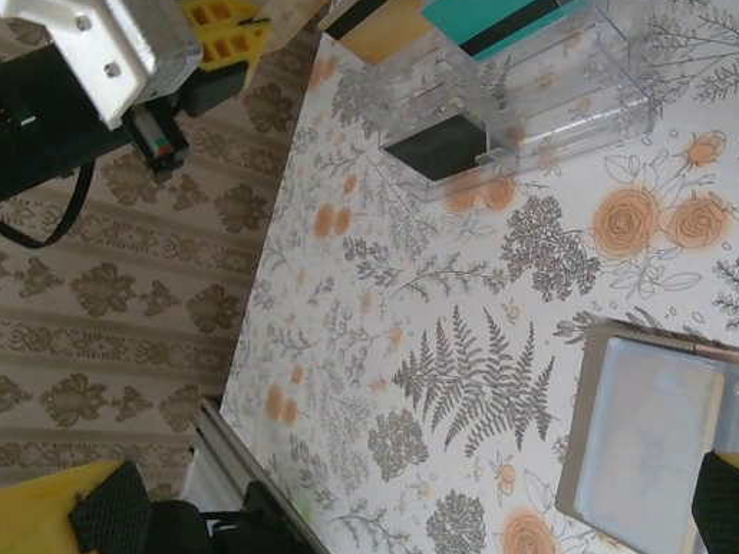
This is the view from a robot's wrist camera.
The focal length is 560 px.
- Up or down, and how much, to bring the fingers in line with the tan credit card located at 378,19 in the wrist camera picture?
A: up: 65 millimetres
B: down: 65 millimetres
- A
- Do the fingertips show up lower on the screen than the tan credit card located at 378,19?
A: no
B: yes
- B
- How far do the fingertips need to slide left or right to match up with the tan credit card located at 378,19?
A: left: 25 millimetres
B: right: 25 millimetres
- A
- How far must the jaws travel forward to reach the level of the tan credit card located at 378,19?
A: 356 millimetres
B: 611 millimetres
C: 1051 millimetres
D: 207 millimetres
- A
